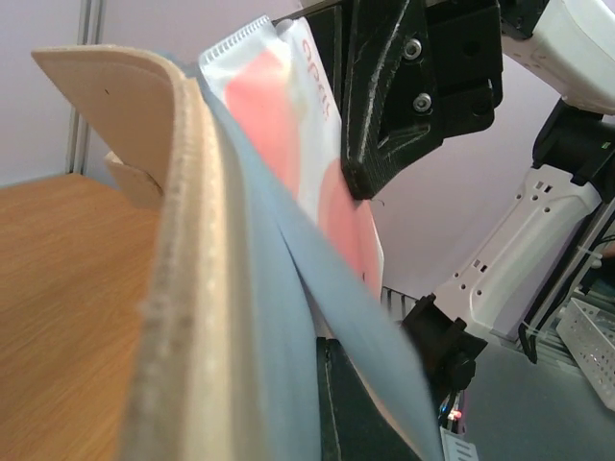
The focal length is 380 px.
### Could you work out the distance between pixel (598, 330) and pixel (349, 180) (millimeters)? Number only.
821

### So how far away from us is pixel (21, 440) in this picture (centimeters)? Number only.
31.2

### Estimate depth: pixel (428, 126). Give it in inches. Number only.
5.8

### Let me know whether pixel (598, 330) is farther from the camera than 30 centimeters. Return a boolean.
True

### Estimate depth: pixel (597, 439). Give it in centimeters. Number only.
54.6

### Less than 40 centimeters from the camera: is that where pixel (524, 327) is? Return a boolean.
False

